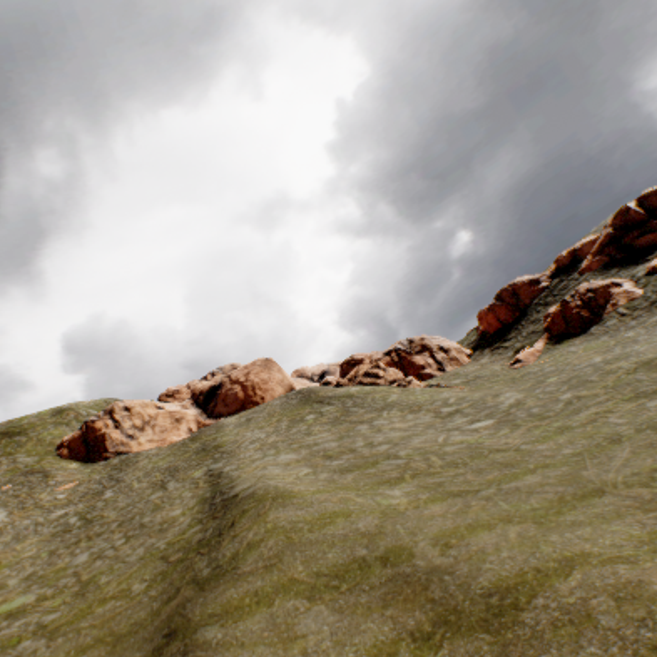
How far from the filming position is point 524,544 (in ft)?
41.2

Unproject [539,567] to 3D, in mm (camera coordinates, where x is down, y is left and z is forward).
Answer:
(5162, -4438, 11398)

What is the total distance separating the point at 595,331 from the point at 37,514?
40.2 metres

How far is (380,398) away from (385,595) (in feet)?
83.6

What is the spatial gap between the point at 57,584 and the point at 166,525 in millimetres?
5256

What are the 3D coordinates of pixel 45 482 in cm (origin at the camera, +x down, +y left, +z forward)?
(1313, 2387, 4213)

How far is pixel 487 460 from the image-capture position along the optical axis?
66.2ft

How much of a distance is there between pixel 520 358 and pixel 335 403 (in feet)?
45.7

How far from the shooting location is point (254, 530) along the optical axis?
17.4 metres

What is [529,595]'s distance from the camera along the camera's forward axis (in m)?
10.5

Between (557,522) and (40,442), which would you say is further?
(40,442)

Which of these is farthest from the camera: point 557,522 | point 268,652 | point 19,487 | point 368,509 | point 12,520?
point 19,487

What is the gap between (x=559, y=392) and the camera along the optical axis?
27.7m

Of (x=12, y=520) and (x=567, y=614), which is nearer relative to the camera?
(x=567, y=614)

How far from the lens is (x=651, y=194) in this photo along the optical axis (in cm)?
4747

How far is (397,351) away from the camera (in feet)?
172

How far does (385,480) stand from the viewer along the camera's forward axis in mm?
20742

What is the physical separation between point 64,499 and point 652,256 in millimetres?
48089

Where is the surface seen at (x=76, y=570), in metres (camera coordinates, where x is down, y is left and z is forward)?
(11.32, 11.73, 22.93)

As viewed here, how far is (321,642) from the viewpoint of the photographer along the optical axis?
36.6 feet

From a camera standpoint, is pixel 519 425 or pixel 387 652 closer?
pixel 387 652

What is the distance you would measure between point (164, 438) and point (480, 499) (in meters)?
38.0

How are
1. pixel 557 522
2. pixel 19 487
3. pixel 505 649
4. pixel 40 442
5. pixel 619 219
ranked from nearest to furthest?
1. pixel 505 649
2. pixel 557 522
3. pixel 19 487
4. pixel 619 219
5. pixel 40 442
